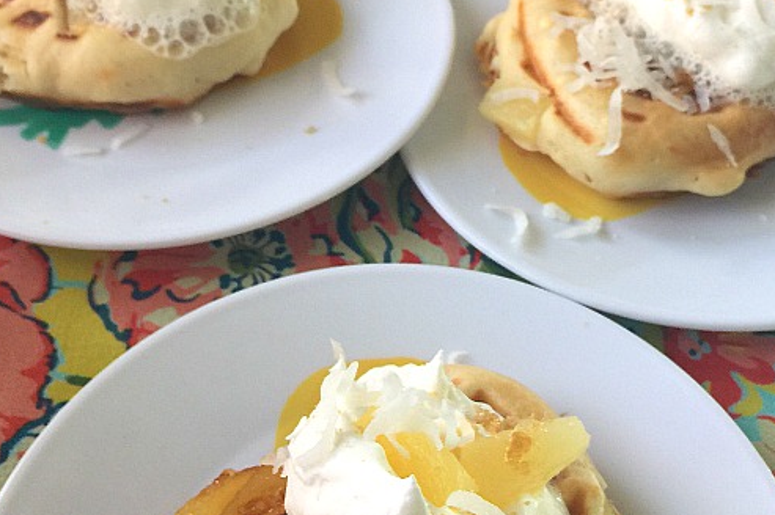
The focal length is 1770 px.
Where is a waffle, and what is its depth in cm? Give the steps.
Pixel: (585, 110)
Edges: (478, 38), (755, 167)
Size in pixels = sqrt((755 - 478)**2 + (167 - 38)**2) = 306 px
True size ~ 9.3 cm
Distance from the camera = focal length * true size / size in pixels = 1770 * 9.3 / 306 = 53.8 cm
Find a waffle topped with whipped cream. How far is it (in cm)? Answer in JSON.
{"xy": [668, 57], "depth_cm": 55.1}
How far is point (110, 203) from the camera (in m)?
0.529
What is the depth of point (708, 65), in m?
0.544
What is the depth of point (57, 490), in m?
0.455
